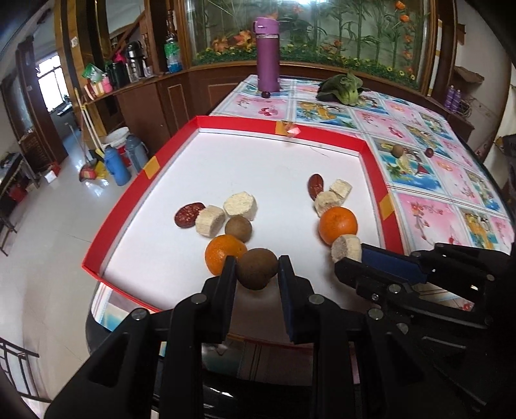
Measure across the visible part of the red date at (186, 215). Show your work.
Physical span ≈ 2.6 cm
Opposite edges: (180, 227), (195, 202)
Span in pixels = √((195 − 180)² + (227 − 202)²) = 29 px
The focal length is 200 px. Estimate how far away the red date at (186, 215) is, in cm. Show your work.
Depth = focal length × physical span / span in pixels = 200 × 2.6 / 29 = 17.9 cm
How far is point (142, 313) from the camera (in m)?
0.064
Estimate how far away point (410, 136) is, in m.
0.330
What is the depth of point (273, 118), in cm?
34.9
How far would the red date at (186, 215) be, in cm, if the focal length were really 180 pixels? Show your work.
Depth = focal length × physical span / span in pixels = 180 × 2.6 / 29 = 16.1 cm
